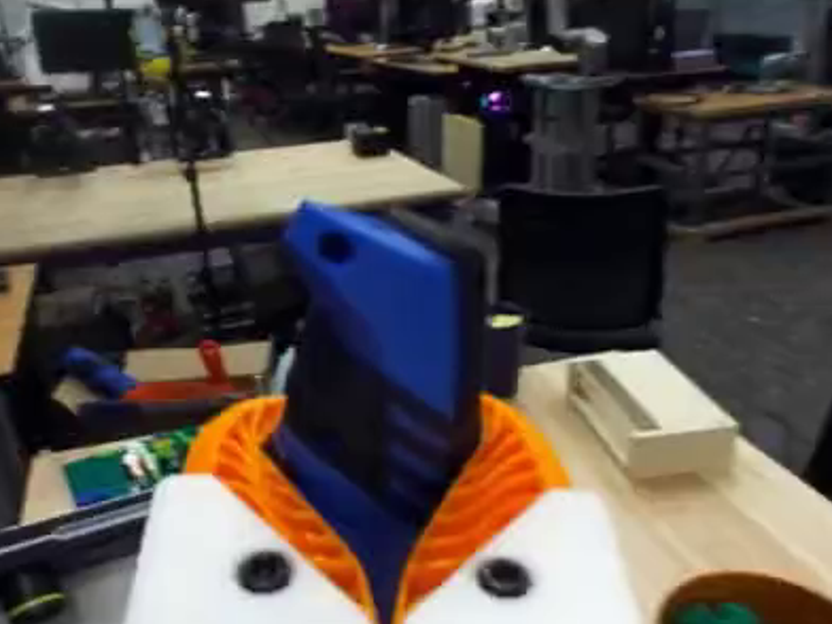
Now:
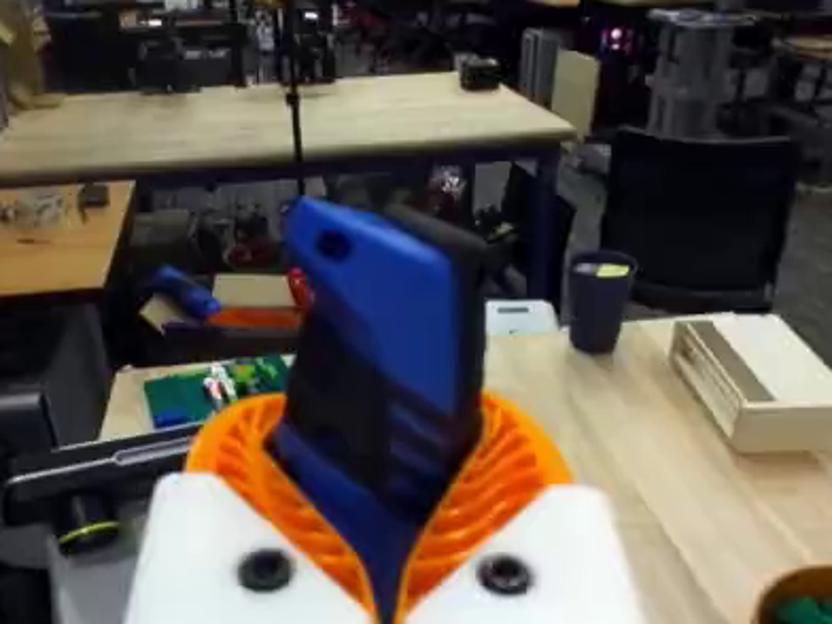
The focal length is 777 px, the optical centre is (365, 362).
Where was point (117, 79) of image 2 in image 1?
[9, 163]
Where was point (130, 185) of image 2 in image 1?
[31, 268]
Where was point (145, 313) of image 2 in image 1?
[57, 396]
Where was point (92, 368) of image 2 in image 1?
[3, 458]
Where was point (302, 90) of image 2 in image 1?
[199, 164]
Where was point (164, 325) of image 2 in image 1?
[79, 406]
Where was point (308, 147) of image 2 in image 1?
[210, 220]
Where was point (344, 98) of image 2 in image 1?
[242, 170]
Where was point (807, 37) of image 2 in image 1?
[664, 93]
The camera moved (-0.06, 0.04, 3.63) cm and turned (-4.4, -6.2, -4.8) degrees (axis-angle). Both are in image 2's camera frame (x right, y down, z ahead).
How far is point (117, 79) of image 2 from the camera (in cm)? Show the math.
In image 1: (9, 163)
Lens distortion: small
Corrected for the turn = (9, 163) rotated by (4.4, 6.2, 4.8) degrees = (119, 82)
Disparity in y = 82 − 79 = 3 px, too small to triangulate
Estimated depth ≈ 404.4 cm
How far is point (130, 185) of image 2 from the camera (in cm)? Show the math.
In image 1: (31, 268)
Lens distortion: small
Corrected for the turn = (31, 268) rotated by (4.4, 6.2, 4.8) degrees = (134, 188)
Disparity in x = 134 − 130 = 4 px, too small to triangulate
Estimated depth ≈ 210.3 cm
